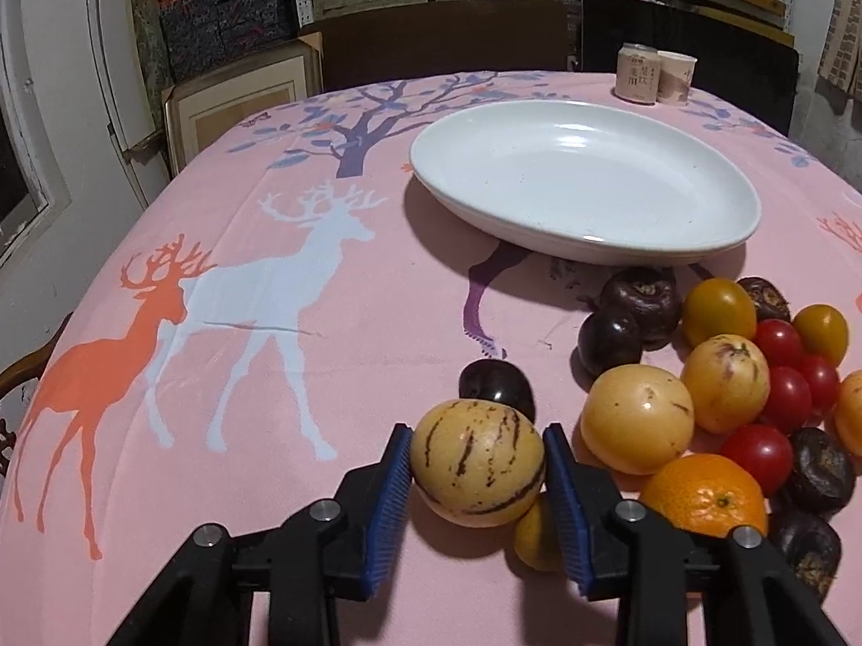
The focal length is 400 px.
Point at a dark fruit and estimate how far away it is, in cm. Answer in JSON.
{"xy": [487, 379], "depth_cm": 14.1}
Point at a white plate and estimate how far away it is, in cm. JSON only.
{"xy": [588, 183], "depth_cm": 27.7}
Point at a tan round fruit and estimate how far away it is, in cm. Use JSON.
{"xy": [636, 420], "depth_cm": 12.4}
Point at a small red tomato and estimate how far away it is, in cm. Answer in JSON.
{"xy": [762, 450], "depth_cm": 11.4}
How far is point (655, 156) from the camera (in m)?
0.31
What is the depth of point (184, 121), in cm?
100.2
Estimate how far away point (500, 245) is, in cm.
23.4
